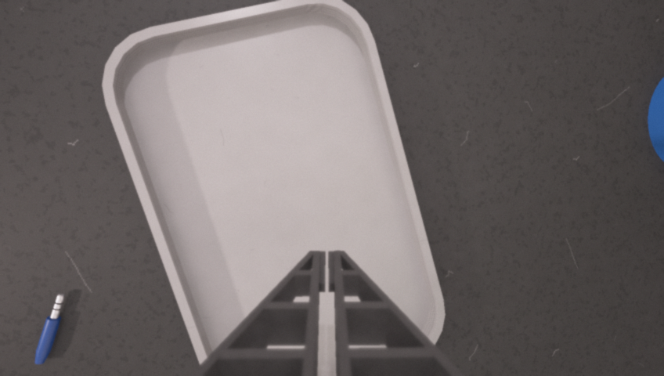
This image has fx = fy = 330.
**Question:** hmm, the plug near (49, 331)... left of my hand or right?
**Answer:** left

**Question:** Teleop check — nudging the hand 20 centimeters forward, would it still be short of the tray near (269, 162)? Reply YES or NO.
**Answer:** NO

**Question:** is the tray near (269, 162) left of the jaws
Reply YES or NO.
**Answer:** YES

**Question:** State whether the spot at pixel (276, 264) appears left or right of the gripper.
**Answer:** left

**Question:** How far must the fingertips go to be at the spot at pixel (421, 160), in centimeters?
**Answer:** 12.6 centimeters

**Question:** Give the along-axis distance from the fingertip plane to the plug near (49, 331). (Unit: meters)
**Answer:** 0.031 meters

